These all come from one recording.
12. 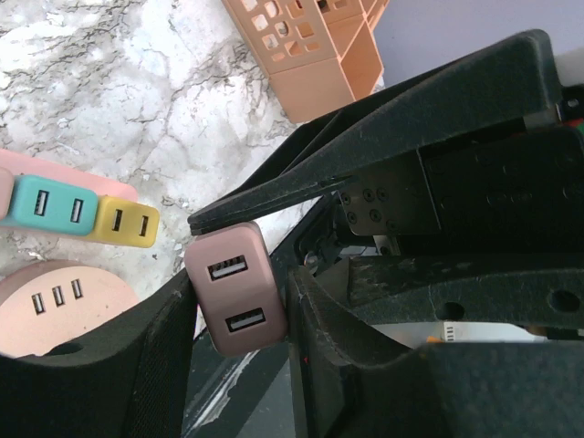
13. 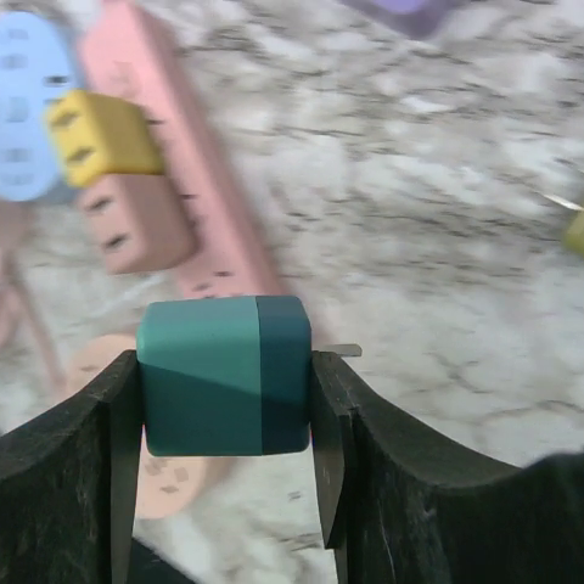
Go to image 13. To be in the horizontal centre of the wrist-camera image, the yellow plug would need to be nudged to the right.
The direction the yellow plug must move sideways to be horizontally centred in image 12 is right.
